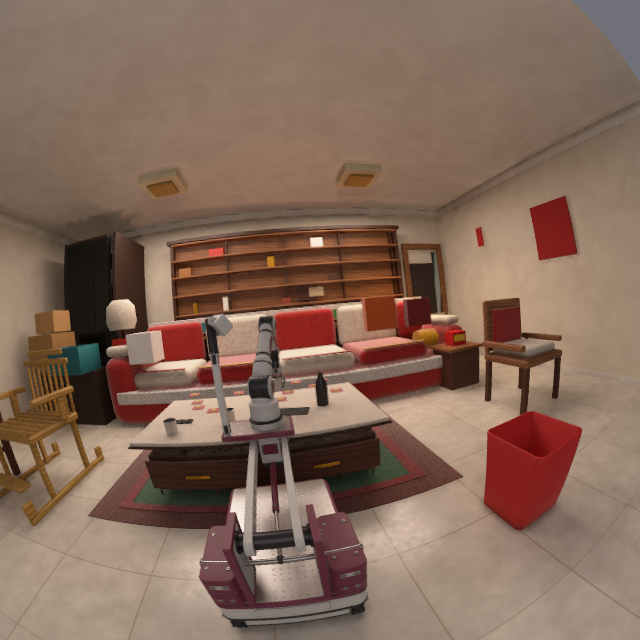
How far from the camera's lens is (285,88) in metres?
1.863

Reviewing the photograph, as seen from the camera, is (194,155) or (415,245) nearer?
(194,155)

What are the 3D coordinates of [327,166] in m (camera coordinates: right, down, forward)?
(0.106, -2.170, 3.518)

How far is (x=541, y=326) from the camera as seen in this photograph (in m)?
3.237

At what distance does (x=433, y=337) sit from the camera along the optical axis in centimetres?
352.9

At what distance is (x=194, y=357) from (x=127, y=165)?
2.856 metres

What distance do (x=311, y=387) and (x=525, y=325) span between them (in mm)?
3562

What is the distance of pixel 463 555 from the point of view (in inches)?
32.37

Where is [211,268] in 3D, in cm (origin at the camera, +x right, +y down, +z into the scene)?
(-194.3, -92.2, 466.0)

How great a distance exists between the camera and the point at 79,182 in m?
2.349

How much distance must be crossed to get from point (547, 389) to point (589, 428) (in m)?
1.123

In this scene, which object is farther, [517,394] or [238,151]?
[238,151]

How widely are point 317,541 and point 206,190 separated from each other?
14.525 feet

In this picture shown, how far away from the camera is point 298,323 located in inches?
161.43

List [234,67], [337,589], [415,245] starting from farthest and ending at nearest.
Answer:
[415,245] > [234,67] > [337,589]

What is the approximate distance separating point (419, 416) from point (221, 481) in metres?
1.973

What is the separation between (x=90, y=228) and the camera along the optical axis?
150.21 inches

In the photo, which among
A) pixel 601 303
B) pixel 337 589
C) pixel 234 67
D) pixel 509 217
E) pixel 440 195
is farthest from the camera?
pixel 440 195

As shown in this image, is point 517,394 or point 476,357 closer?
point 517,394

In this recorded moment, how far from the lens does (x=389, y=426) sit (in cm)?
244.5

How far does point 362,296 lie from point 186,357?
325.7 centimetres

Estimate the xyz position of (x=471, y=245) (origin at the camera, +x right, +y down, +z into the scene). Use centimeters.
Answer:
(291.2, -143.2, 466.4)

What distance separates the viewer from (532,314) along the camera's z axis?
340.4 centimetres
